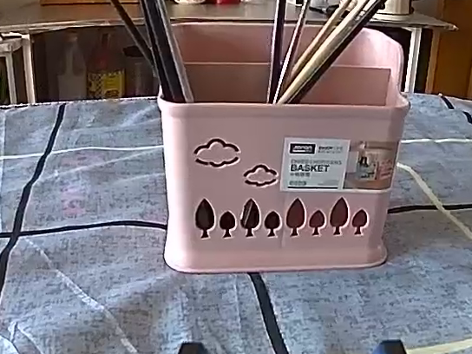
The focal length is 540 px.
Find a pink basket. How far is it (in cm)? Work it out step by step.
Position in the image: (268, 188)
Opposite edges: (164, 146), (396, 153)
Apparent size = √((396 - 164)² + (153 - 146)²) = 232 px
True size ≈ 13.6 cm
Depth = focal length · true size / apparent size = 540 · 13.6 / 232 = 31.7 cm
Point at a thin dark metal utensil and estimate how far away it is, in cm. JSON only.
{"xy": [273, 78], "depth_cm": 32.3}
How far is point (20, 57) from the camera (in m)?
1.11
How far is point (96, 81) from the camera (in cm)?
148.0
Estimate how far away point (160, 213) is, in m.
0.39
